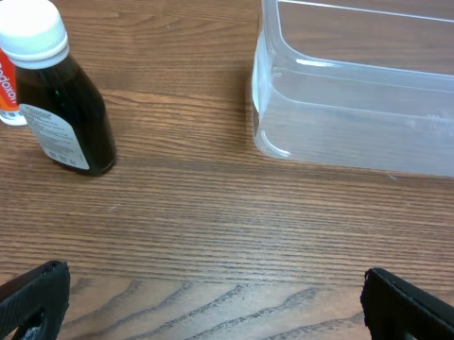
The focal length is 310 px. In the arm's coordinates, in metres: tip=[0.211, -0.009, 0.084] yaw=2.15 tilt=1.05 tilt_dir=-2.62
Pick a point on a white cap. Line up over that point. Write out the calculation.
White cap: pixel (26, 22)
Going straight down, the gripper lands at: (195, 324)
Error right in the image ≈ -0.086 m
Error up in the image ≈ 0.105 m
Image right, in the arm's axes = (cos(yaw), sin(yaw)) = (cos(2.15), sin(2.15)) = (-0.547, 0.837)
Image up, in the arm's axes = (-sin(yaw), cos(yaw)) = (-0.837, -0.547)
Move = error right × image right + error up × image up = -0.086 × (-0.547, 0.837) + 0.105 × (-0.837, -0.547) = (-0.041, -0.129) m
Goal = tip + move = (0.211, -0.009) + (-0.041, -0.129) = (0.170, -0.138) m
Distance to move = √((-0.041)² + (-0.129)²) = 0.135 m
Already lined up (within 0.02 m)? 0.135 ≥ 0.02, so no
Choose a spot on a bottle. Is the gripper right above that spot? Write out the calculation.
Bottle: pixel (61, 102)
Going straight down, the gripper lands at: (195, 324)
Error right in the image ≈ -0.080 m
Error up in the image ≈ 0.097 m
Image right, in the arm's axes = (cos(yaw), sin(yaw)) = (cos(2.15), sin(2.15)) = (-0.547, 0.837)
Image up, in the arm's axes = (-sin(yaw), cos(yaw)) = (-0.837, -0.547)
Move = error right × image right + error up × image up = -0.080 × (-0.547, 0.837) + 0.097 × (-0.837, -0.547) = (-0.037, -0.120) m
Goal = tip + move = (0.211, -0.009) + (-0.037, -0.120) = (0.174, -0.129) m
Distance to move = √((-0.037)² + (-0.120)²) = 0.126 m
Lined up (within 0.02 m)? 0.126 ≥ 0.02, so no
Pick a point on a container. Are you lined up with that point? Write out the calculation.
Container: pixel (408, 59)
Going straight down, the gripper lands at: (195, 324)
Error right in the image ≈ 0.226 m
Error up in the image ≈ 0.273 m
Image right, in the arm's axes = (cos(yaw), sin(yaw)) = (cos(2.15), sin(2.15)) = (-0.547, 0.837)
Image up, in the arm's axes = (-sin(yaw), cos(yaw)) = (-0.837, -0.547)
Move = error right × image right + error up × image up = 0.226 × (-0.547, 0.837) + 0.273 × (-0.837, -0.547) = (-0.352, 0.040) m
Goal = tip + move = (0.211, -0.009) + (-0.352, 0.040) = (-0.141, 0.031) m
Distance to move = √((-0.352)² + 0.040²) = 0.354 m
Lined up (within 0.02 m)? 0.354 ≥ 0.02, so no
